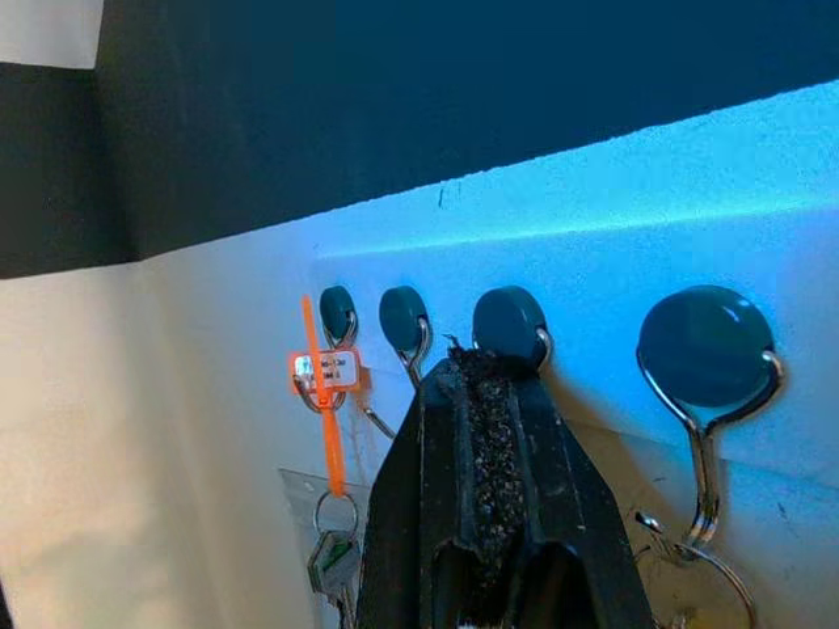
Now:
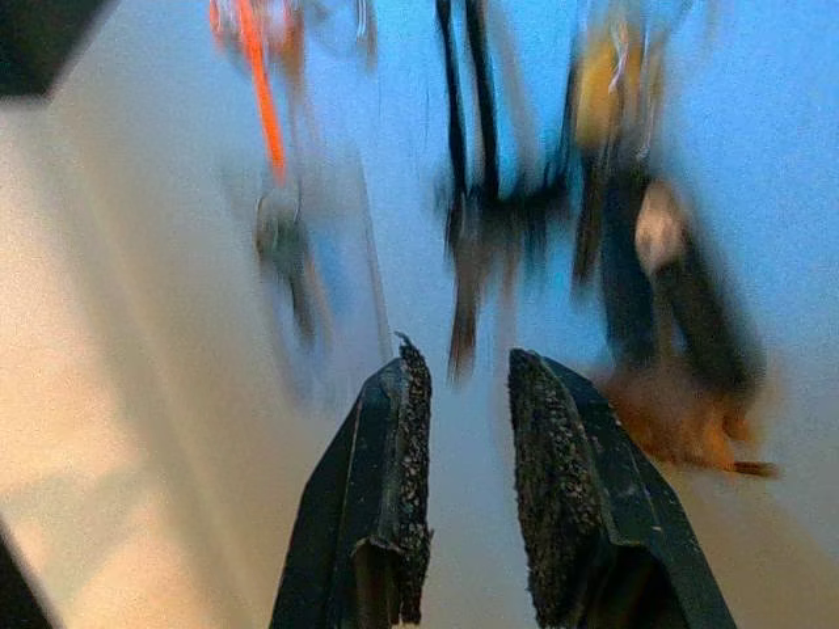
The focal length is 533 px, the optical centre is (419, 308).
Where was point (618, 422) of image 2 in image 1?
on the gripper
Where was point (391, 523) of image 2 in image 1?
on the gripper
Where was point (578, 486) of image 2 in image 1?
on the gripper
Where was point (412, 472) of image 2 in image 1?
on the gripper
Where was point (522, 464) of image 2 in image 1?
on the gripper
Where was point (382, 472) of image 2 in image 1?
on the gripper
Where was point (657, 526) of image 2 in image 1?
on the gripper
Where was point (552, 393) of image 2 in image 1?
on the gripper
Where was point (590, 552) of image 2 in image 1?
on the gripper
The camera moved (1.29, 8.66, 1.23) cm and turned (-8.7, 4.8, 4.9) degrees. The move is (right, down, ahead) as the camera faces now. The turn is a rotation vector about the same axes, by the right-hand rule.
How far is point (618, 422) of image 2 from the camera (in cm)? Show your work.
In image 1: it moves with the camera, so can't triangulate
Estimated depth: about 8.3 cm
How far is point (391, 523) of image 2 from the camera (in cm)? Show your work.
In image 1: it moves with the camera, so can't triangulate
Estimated depth: about 6.9 cm
